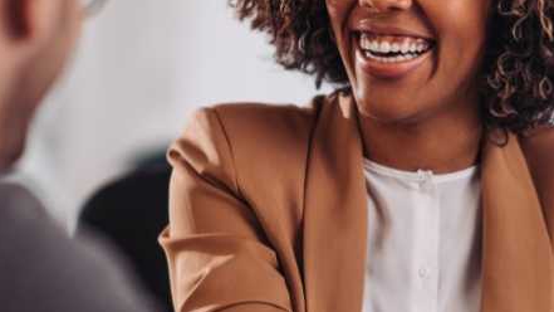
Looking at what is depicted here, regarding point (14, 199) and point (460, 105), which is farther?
point (460, 105)

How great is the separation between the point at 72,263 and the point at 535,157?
1030 millimetres

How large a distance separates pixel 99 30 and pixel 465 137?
337cm

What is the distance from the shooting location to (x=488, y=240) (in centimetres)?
160

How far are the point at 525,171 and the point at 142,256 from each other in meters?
0.53

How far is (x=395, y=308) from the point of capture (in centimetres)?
163

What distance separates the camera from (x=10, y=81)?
2.91 ft

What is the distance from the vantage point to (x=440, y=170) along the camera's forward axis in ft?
5.60

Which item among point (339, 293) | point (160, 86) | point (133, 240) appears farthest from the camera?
point (160, 86)

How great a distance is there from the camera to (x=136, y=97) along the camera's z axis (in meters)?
5.00

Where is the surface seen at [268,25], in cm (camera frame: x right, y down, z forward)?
(-1, -16, 180)

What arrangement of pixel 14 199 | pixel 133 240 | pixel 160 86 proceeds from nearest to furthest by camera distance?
pixel 14 199
pixel 133 240
pixel 160 86

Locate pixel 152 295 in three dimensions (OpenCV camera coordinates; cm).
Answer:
(-16, 18, 188)

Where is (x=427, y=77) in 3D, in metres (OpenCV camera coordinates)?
(0.17, -0.09, 1.63)

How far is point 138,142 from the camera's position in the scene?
499 centimetres

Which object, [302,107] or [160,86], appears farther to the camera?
[160,86]

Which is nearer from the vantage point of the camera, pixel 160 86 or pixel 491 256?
pixel 491 256

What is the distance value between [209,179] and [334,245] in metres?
0.17

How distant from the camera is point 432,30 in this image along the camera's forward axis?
1.62m

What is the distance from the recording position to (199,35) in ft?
16.0

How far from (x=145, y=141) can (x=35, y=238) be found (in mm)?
4237

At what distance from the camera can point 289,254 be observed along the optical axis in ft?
5.22

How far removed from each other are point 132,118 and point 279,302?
11.5ft
